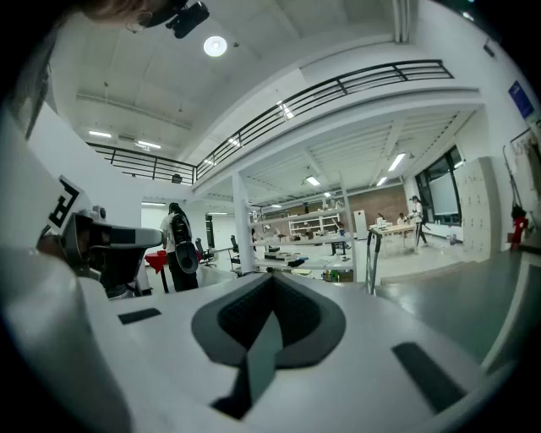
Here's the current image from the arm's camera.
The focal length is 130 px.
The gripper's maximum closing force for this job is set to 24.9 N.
Which is the more faraway one, the spot at pixel (226, 241) or the spot at pixel (390, 216)? Use a full sentence.
Answer:
Between the spot at pixel (226, 241) and the spot at pixel (390, 216), the one lying at greater depth is the spot at pixel (226, 241).
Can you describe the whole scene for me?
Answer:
This is a wide fisheye view of a white, high-ceilinged indoor space with a black-railed upper level and bright ceiling lights. Shelves and tables stand under the mezzanine, and a few people are standing in the background. Pale equipment with dark parts fills the foreground.
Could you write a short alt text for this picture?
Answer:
Fisheye view from a gripper camera of a bright, white workshop with a mezzanine and people in the background.
Which is further into the scene, the person at (175, 272) or the spot at pixel (383, 154)? Use a full sentence.
Answer:
For the person at (175, 272) versus the spot at pixel (383, 154), the deeper object is the spot at pixel (383, 154).
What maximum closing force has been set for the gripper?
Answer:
24.9 N
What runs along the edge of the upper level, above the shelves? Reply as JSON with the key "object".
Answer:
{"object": "black metal railing"}
